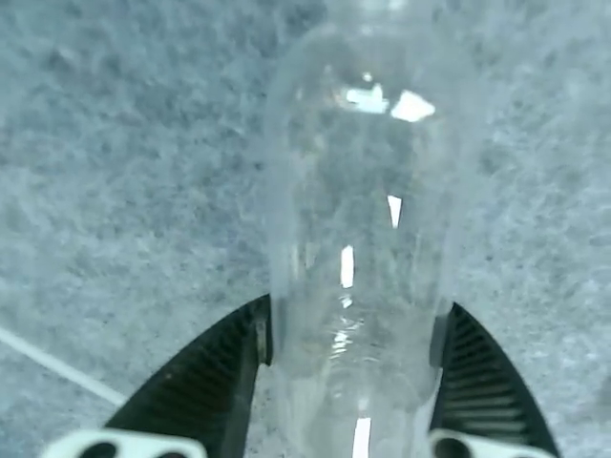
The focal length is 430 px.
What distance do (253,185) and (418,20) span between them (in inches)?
2.15

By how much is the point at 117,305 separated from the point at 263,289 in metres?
0.047

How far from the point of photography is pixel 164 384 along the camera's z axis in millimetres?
89

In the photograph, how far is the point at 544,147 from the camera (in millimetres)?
104

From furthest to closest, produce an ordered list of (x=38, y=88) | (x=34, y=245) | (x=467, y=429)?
(x=34, y=245)
(x=38, y=88)
(x=467, y=429)

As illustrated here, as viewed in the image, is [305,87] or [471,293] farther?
[471,293]

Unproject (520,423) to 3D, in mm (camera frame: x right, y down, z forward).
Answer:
(38, 36, 79)

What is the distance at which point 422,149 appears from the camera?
0.330 feet

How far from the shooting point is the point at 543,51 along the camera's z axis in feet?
0.311

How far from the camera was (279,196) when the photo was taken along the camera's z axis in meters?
0.111

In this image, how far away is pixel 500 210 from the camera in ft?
0.366

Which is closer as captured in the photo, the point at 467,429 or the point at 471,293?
the point at 467,429

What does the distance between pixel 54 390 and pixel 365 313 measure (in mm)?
116

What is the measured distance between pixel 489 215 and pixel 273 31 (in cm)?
7.0

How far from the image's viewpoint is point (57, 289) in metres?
0.132

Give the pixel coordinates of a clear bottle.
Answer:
(357,247)

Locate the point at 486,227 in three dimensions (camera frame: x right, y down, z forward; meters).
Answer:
(0.045, 0.000, 0.114)

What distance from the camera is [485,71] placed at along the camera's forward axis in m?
0.097
